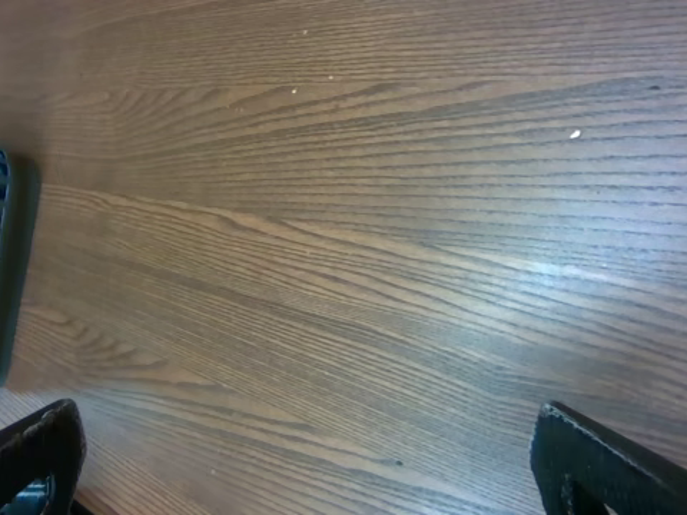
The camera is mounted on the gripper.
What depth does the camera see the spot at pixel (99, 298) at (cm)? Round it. 53cm
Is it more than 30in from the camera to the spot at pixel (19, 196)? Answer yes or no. no
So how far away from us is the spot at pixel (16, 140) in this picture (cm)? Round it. 64cm
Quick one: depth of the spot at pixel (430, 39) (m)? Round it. 0.36m
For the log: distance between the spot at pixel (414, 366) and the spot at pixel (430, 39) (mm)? 246mm
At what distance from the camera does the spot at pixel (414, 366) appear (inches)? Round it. 14in
